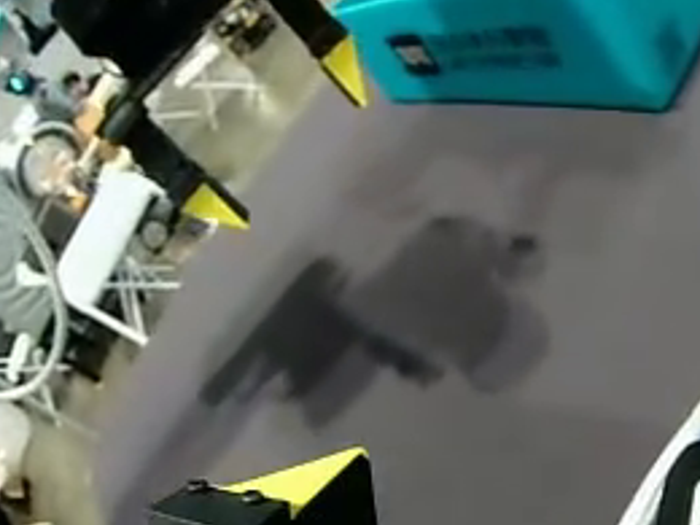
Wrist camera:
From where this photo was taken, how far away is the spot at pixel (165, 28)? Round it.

0.26 m

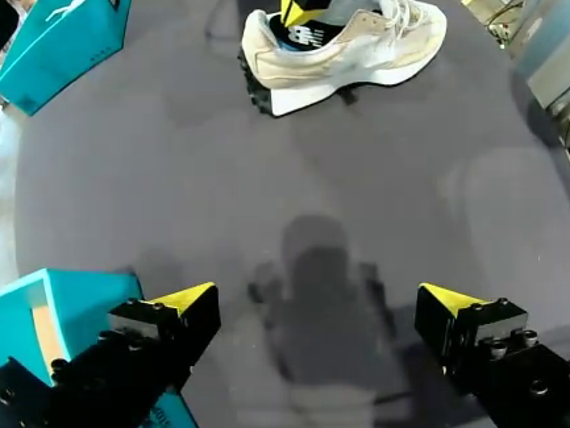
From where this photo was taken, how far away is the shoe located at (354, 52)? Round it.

0.24 m

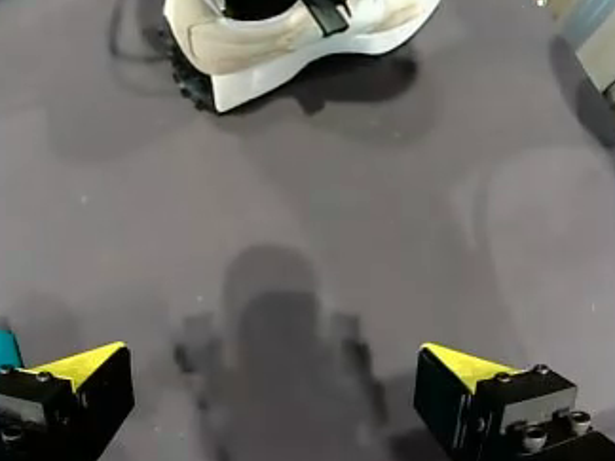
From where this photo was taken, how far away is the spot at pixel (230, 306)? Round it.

0.28 m

